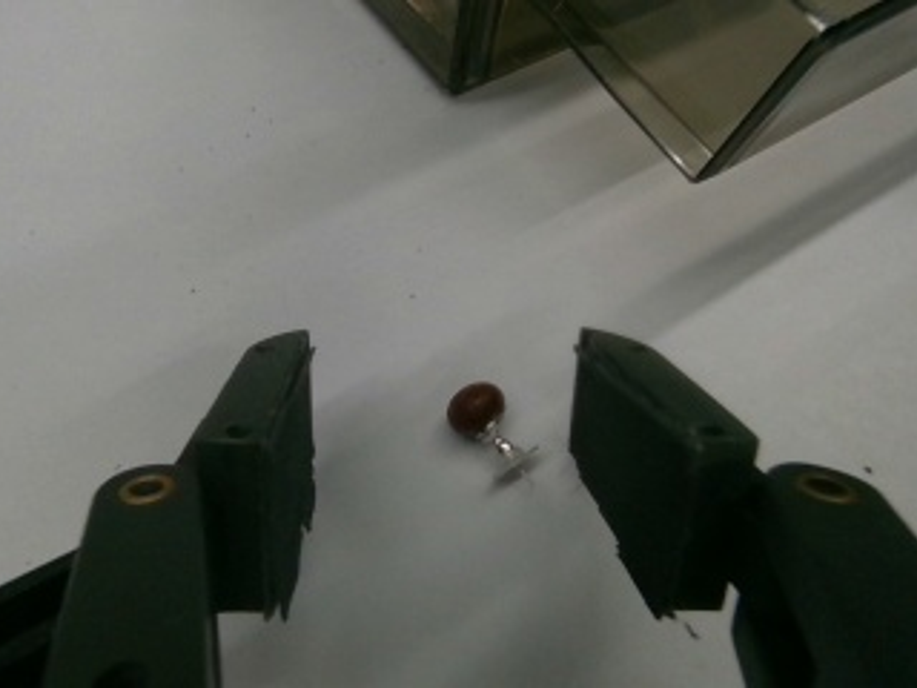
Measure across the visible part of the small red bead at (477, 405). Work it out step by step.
Actual size ≈ 1.1 cm
Opposite edges: (454, 429), (495, 388)
Size in the image = sqrt((495 - 454)^2 + (429 - 388)^2) = 58 px
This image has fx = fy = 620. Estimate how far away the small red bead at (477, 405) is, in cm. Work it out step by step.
Depth = focal length * actual size / size in the image = 620 * 1.1 / 58 = 11.8 cm
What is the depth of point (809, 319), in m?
0.14
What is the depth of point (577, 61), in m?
0.17
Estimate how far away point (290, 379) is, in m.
0.08
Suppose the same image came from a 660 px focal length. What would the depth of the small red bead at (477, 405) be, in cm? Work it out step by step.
Depth = focal length * actual size / size in the image = 660 * 1.1 / 58 = 12.5 cm
